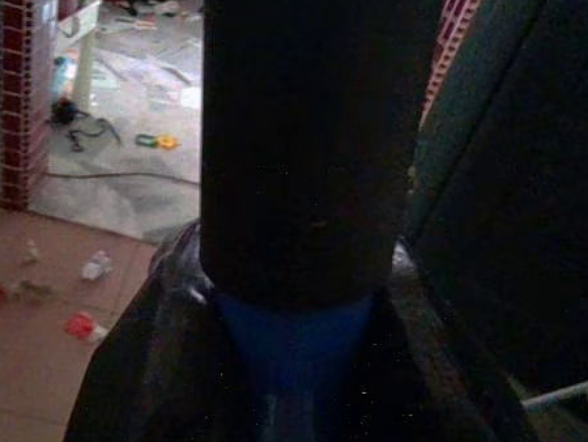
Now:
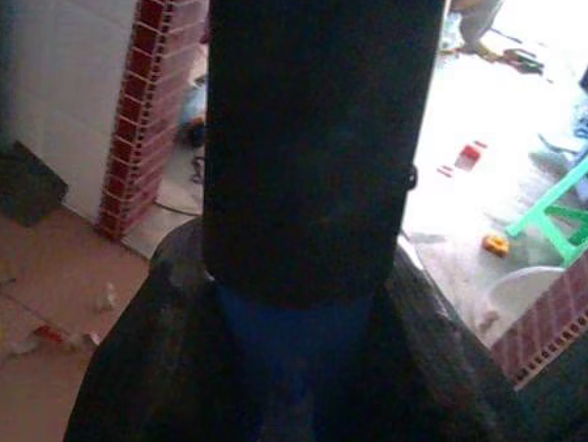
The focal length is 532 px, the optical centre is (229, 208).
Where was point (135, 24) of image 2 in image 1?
[0, 5]
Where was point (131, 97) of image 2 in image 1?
[10, 72]
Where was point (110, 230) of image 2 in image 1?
[14, 201]
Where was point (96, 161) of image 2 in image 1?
out of view
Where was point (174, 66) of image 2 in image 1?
[41, 39]
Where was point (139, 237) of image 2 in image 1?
[40, 202]
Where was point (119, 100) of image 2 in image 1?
out of view
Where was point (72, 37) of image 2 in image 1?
out of view
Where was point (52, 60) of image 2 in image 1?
out of view
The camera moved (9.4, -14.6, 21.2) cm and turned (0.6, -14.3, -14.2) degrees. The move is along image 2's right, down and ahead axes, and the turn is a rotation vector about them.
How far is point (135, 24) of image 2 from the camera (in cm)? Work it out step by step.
Same point in image 1: (0, 5)
Lens distortion: small
Without the rotation = (0, 5) rotated by (-0.6, 14.3, 14.2) degrees = (195, -8)
Shift in x = 195 - 135 = 60 px
Pixels from centre = 195 - 229 = -34 px
Depth = (focal length * move right - pixels from centre * move ahead) / shift = (532 * 9.4 - (-34) * 21.2) / 60 = (5000.8 - (-720.8)) / 60 = 5721.6 / 60 = 95.4 cm
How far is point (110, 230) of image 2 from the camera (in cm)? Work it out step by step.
Same point in image 1: (14, 201)
Lens distortion: small
Without the rotation = (14, 201) rotated by (-0.6, 14.3, 14.2) degrees = (163, 173)
Shift in y = 173 - 230 = -57 px
Pixels from centre = 173 - 208 = -35 px
Depth = (focal length * move down - pixels from centre * move ahead) / shift = (532 * (-14.6) - (-35) * 21.2) / (-57) = (-7767.2 - (-742)) / (-57) = -7025.2 / (-57) = 123.2 cm
